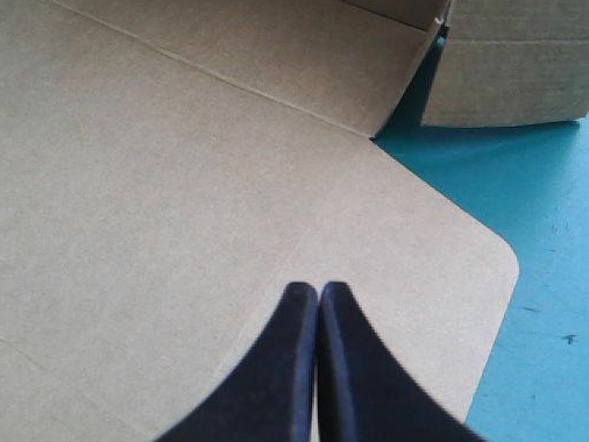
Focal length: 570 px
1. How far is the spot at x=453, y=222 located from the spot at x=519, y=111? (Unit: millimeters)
77 millimeters.
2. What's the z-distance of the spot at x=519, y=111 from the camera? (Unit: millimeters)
306 millimeters.
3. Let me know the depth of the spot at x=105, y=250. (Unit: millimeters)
287 millimeters.
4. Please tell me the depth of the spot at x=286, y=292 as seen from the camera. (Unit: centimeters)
11.4 centimeters.
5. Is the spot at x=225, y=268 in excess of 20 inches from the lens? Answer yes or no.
No.
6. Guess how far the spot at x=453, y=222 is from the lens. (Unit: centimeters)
28.6 centimeters.
